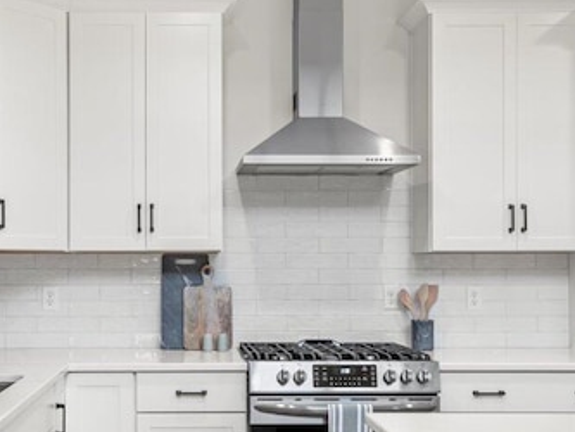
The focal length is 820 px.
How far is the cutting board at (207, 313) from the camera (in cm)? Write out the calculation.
Endpoints: (212, 283), (212, 350)
Physical size ≈ 31.4 cm
Size in pixels = 350 - 283 = 67 px
Depth = focal length · physical size / size in pixels = 820 · 31.4 / 67 = 384.3 cm
